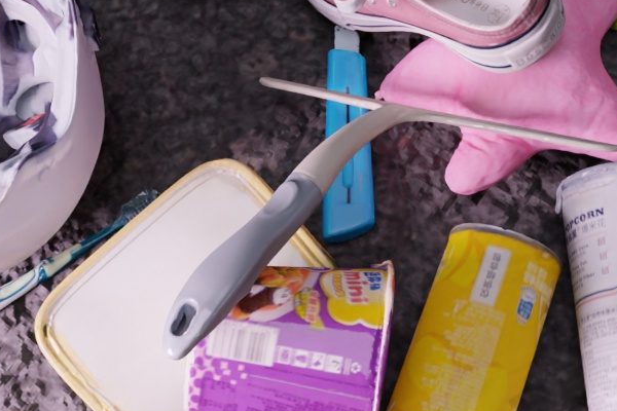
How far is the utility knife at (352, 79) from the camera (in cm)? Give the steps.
Edges: (348, 29), (348, 240)
Actual span across the line of sight: about 14.3 cm
Span in pixels = 240 - 29 = 211 px
Focal length: about 940 px
Distance from the camera = focal length * actual span / span in pixels = 940 * 14.3 / 211 = 63.7 cm
